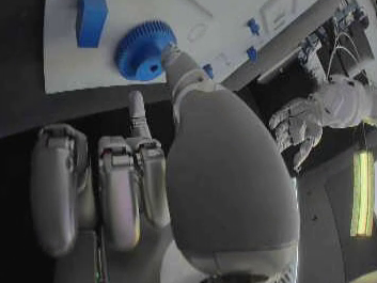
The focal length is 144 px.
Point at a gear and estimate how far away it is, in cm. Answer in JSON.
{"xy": [147, 49], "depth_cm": 11.5}
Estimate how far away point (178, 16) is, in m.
0.119
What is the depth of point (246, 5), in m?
0.142
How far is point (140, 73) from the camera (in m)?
0.126
